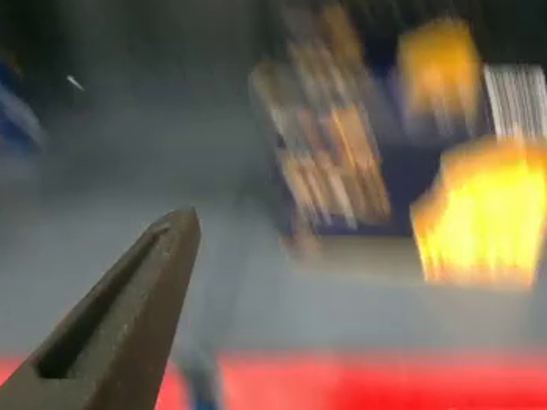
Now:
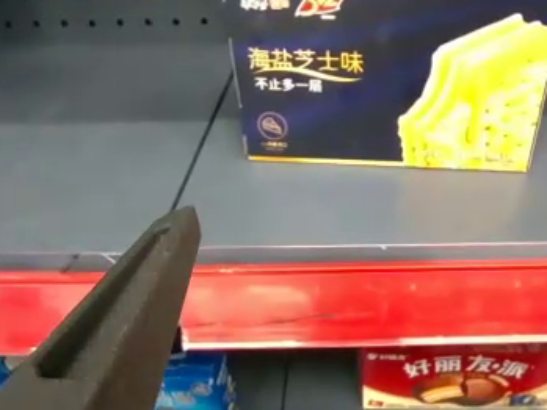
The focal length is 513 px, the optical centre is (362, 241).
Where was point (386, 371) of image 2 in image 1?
hidden
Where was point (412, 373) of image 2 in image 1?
hidden
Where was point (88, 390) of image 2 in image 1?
on the gripper
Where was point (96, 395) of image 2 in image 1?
on the gripper
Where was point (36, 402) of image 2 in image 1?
on the gripper
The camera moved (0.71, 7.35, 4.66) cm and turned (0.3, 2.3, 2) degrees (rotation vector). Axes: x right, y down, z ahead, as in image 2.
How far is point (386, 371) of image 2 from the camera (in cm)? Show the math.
Match in image 1: hidden, so can't triangulate
Estimated depth ~ 62.4 cm
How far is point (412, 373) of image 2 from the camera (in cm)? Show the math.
Match in image 1: hidden, so can't triangulate
Estimated depth ~ 62.2 cm
